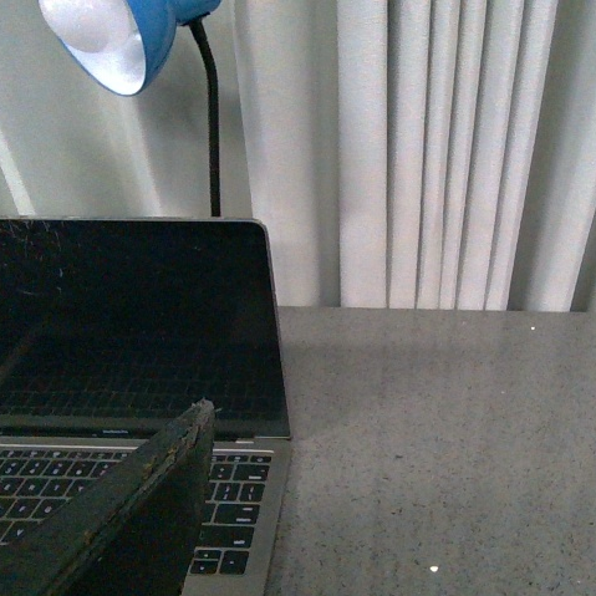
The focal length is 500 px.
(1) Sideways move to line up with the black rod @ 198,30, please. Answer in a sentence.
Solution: With respect to the gripper tips, the lateral displacement of the black rod @ 198,30 is 0.158 meters to the left.
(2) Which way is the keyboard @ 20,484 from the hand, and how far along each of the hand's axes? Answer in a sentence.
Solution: Relative to the gripper's fingertips, the keyboard @ 20,484 is positioned 0.285 meters to the left, 0.246 meters down and 0.187 meters forward.
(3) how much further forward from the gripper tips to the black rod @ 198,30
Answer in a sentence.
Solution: The along-axis distance from the fingertips to the black rod @ 198,30 works out to 0.406 meters.
